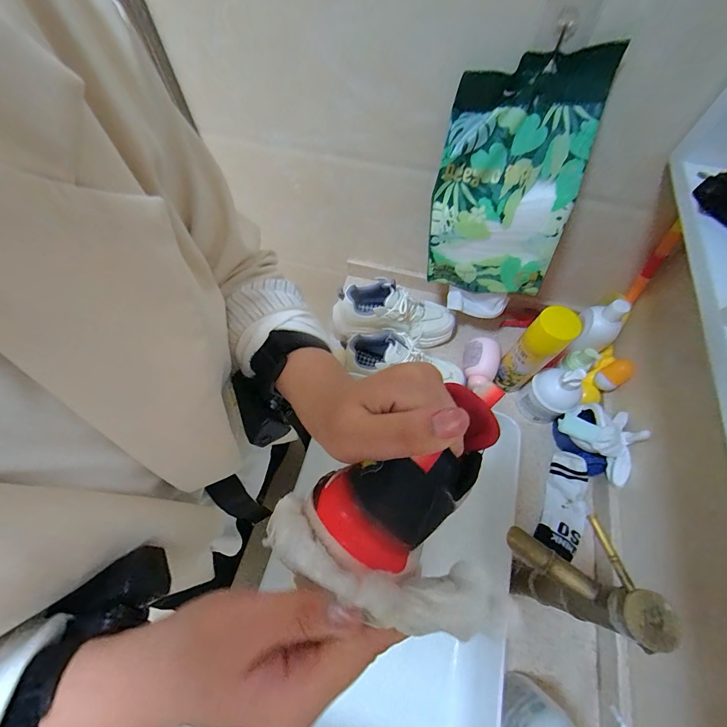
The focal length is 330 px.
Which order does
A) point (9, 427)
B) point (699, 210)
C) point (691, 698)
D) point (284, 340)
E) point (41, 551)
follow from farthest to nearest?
point (691, 698), point (699, 210), point (284, 340), point (41, 551), point (9, 427)

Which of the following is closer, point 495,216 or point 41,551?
point 41,551

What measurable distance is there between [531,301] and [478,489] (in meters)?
0.42

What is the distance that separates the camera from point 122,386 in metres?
0.18

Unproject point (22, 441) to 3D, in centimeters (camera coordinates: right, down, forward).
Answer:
(-15.9, 3.6, 15.5)

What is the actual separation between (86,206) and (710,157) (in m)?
0.62

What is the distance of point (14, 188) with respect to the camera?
0.422 ft

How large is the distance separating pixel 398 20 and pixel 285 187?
32.6 centimetres

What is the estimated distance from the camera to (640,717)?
44.1cm

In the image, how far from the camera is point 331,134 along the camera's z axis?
568 mm

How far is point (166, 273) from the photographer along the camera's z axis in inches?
6.95

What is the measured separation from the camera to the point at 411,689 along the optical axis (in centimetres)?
45.9

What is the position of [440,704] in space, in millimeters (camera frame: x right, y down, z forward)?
(103, 456, 446)

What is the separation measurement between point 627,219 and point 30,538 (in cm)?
76.1

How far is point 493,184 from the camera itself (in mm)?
488

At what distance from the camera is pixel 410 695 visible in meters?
0.45

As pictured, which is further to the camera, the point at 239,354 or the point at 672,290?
the point at 672,290

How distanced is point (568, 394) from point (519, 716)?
441 millimetres

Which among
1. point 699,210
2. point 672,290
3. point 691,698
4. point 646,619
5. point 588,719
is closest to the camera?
point 646,619

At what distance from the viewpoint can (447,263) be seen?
23.61 inches

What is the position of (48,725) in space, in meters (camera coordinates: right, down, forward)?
(-0.145, 0.166, 0.153)

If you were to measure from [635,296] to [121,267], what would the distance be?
2.470 ft

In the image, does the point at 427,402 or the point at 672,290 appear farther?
the point at 672,290
